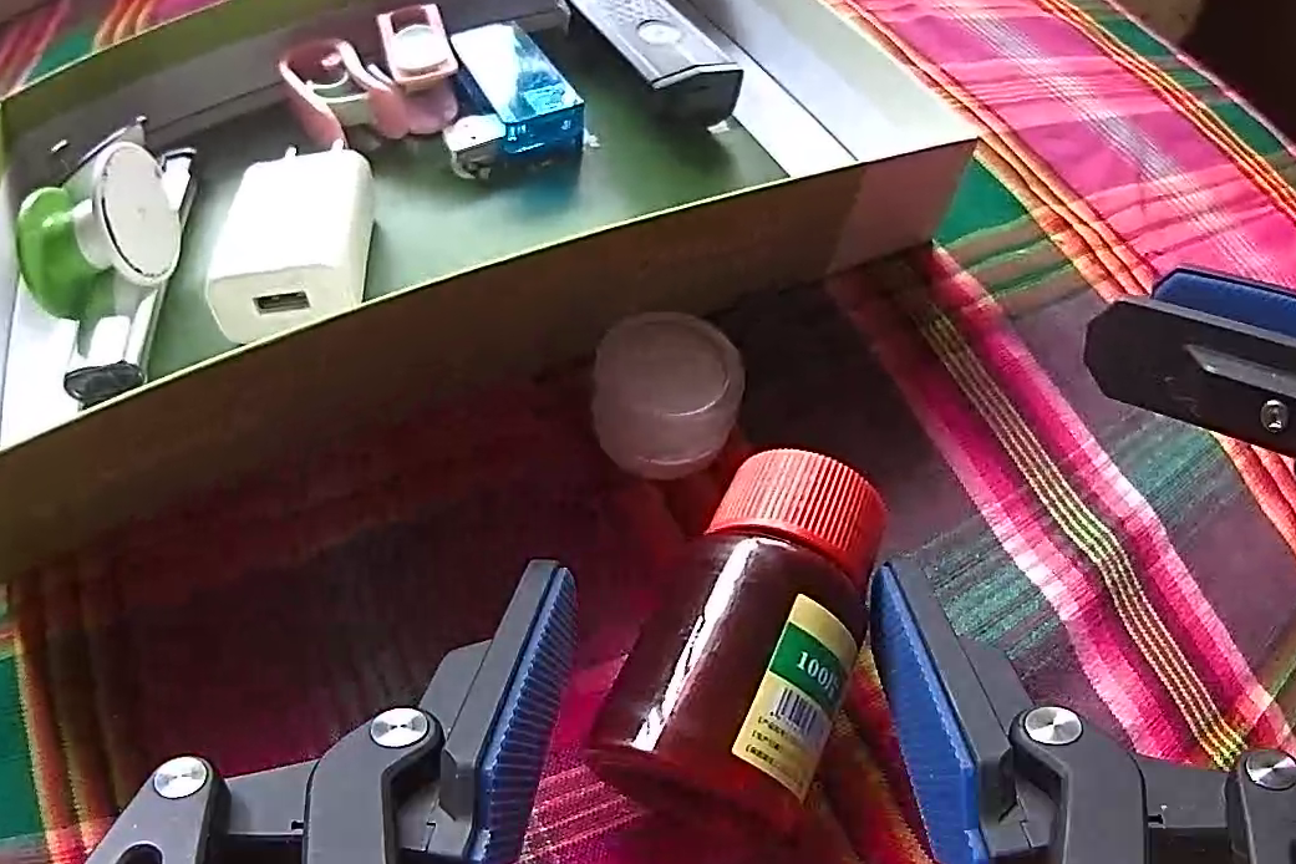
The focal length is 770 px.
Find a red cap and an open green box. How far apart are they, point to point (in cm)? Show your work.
Red cap: pixel (802, 507), depth: about 11.3 cm
Open green box: pixel (422, 345), depth: about 12.6 cm
Gap across the image: about 6.8 cm
Depth gap = 12.6 - 11.3 = 1.3 cm
Total distance = sqrt(gap across the image^2 + depth gap^2) = sqrt(6.8^2 + 1.3^2) = 6.9 cm
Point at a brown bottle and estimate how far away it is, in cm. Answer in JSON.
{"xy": [733, 656], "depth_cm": 9.4}
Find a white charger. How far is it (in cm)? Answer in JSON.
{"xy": [291, 245], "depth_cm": 13.7}
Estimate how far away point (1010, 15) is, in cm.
30.3
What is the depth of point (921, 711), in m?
0.088
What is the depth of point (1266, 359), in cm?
10.2
